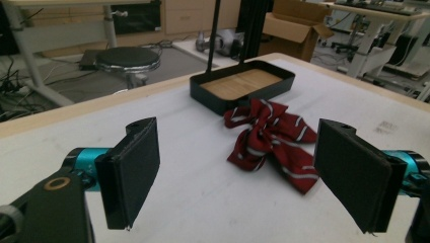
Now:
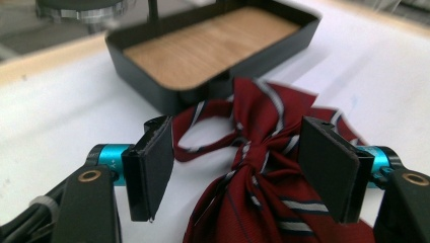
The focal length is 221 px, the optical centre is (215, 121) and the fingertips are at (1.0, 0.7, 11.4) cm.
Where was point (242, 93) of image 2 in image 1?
[254, 104]
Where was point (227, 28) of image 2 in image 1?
[244, 79]
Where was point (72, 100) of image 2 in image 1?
[171, 107]
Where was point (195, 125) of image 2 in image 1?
[233, 117]
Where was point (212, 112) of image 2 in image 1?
[240, 113]
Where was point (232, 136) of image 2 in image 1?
[251, 119]
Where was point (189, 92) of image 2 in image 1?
[231, 102]
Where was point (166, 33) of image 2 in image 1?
[213, 79]
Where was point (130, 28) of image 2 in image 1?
[199, 74]
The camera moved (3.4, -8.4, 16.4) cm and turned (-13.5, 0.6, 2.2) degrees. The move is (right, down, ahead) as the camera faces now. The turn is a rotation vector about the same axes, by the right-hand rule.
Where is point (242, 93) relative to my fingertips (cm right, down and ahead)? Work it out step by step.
Same point in image 1: (254, 104)
Lens distortion: small
With the camera's turn undone = (254, 104) rotated by (13.5, -0.6, -2.2) degrees = (252, 48)
Parallax in y = 48 - 93 = -45 px
Pixels from centre = 48 - 121 = -73 px
Depth = (focal length * move down - pixels from centre * move ahead) / parallax = (221 * (-8.4) - (-73) * 16.4) / (-45) = (-1856.4 - (-1197.2)) / (-45) = -659.2 / (-45) = 14.6 cm
Right of the camera = (x - centre x) * depth / focal length = (242 - 215) * 14.6 / 221 = 1.8 cm
Down from the camera = (y - centre y) * depth / focal length = (93 - 121) * 14.6 / 221 = -1.8 cm
From the fingertips = (right, down, depth) - fingertips = (1.8, -1.8, 14.6) - (1.0, 0.7, 11.4) = (0.8, -2.5, 3.2) cm
Between the fingers? no
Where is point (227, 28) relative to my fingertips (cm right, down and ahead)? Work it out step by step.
Same point in image 1: (244, 79)
Lens distortion: small
With the camera's turn undone = (244, 79) rotated by (13.5, -0.6, -2.2) degrees = (241, 20)
Parallax in x = 241 - 227 = 14 px
Pixels from centre = 241 - 215 = 26 px
Depth = (focal length * move right - pixels from centre * move ahead) / parallax = (221 * 3.4 - 26 * 16.4) / 14 = (751.4 - 426.4) / 14 = 325 / 14 = 23.2 cm
Right of the camera = (x - centre x) * depth / focal length = (227 - 215) * 23.2 / 221 = 1.3 cm
Down from the camera = (y - centre y) * depth / focal length = (28 - 121) * 23.2 / 221 = -9.8 cm
From the fingertips = (right, down, depth) - fingertips = (1.3, -9.8, 23.2) - (1.0, 0.7, 11.4) = (0.3, -10.5, 11.8) cm
Between the fingers? no
